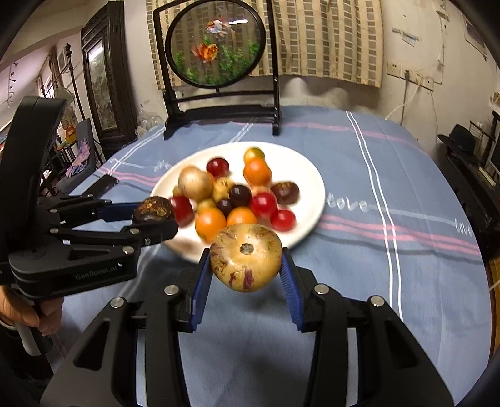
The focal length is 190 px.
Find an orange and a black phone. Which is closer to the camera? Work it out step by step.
Orange: pixel (240, 215), depth ≈ 21.7 cm
Black phone: pixel (106, 181), depth ≈ 38.3 cm
Compare the depths: 21.7 < 38.3
Answer: orange
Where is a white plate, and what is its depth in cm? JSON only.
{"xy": [287, 164], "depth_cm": 31.9}
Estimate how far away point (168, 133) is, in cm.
54.5
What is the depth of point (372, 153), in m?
0.341
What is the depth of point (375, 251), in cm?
19.1
